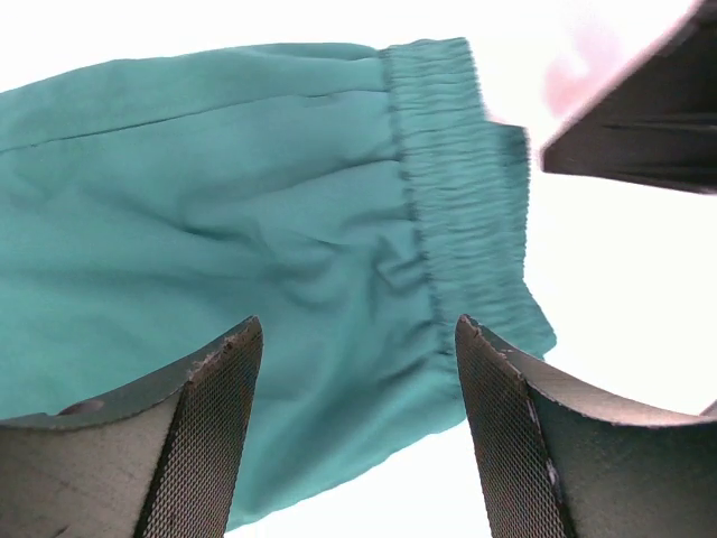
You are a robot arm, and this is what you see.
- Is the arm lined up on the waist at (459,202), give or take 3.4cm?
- Nope.
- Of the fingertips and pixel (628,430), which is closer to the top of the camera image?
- The fingertips.
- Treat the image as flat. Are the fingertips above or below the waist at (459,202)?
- Below.
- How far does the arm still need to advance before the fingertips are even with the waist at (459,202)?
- Around 0.099m.
